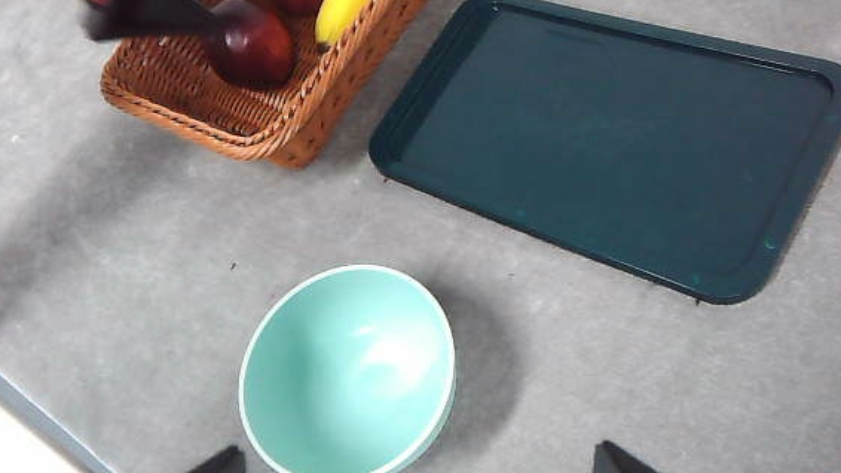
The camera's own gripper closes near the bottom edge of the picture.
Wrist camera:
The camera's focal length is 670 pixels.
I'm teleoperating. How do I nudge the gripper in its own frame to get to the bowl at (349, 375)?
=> 41 mm to the left, 109 mm down, 248 mm forward
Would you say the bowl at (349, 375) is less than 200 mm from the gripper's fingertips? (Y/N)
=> N
